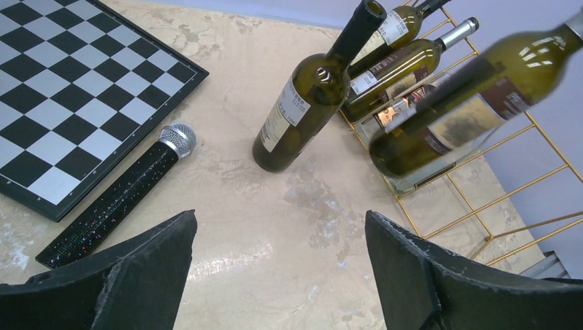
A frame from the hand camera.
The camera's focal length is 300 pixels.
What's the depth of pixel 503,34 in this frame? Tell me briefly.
The camera is 74.8 centimeters from pixel 503,34.
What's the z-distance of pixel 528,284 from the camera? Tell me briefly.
About 6.4 centimeters from the camera.
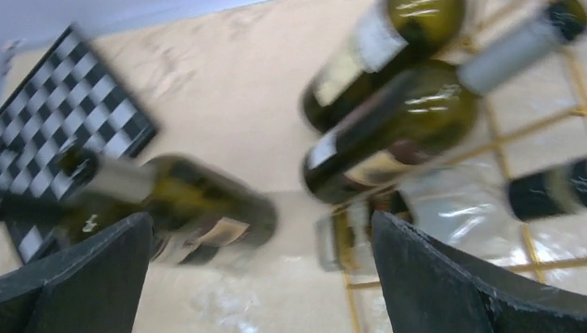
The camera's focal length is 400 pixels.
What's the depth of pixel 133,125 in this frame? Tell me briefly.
The camera is 59.5 centimeters from pixel 133,125.
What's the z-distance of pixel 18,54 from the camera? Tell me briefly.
About 78.0 centimeters from the camera.
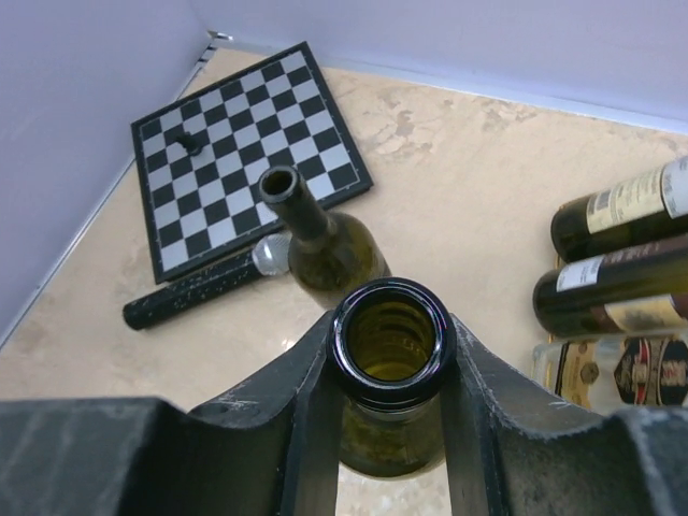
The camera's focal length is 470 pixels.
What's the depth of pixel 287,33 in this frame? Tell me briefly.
The camera is 79.4 centimeters from pixel 287,33.
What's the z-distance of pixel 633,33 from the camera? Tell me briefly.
About 49.9 centimeters from the camera.
